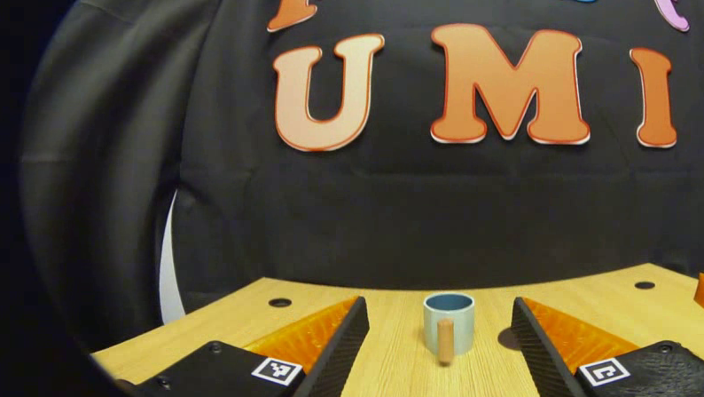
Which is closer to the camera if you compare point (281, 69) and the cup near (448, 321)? the cup near (448, 321)
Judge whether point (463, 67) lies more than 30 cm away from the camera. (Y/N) Y
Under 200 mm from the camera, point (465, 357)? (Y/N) N
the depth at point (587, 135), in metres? 0.461 m
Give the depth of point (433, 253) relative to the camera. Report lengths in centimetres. 64.5 cm
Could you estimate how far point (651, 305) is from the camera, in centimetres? 28.6 cm
